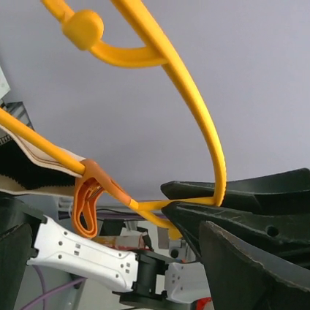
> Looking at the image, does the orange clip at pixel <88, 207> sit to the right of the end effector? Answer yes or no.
No.
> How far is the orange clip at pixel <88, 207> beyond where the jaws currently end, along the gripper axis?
2cm more.
